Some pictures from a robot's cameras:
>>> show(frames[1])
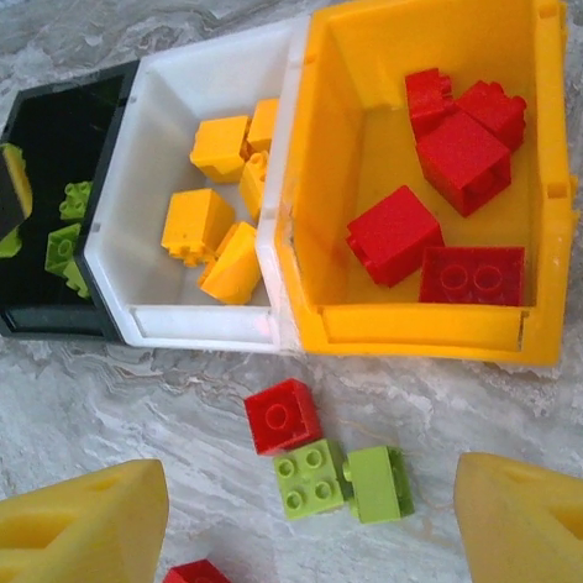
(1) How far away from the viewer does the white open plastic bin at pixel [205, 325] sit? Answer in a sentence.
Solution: Judging by eye, the white open plastic bin at pixel [205, 325] is 27.1 cm from the camera.
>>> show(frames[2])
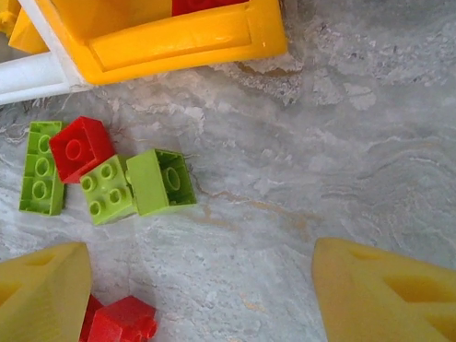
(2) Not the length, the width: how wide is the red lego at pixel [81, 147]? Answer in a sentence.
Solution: Edge to edge, the red lego at pixel [81, 147] spans 3.8 cm.
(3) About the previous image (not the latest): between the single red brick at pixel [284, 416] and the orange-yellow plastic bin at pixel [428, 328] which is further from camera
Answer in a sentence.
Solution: Comparing how far the single red brick at pixel [284, 416] and the orange-yellow plastic bin at pixel [428, 328] are from the camera, the farther is the single red brick.
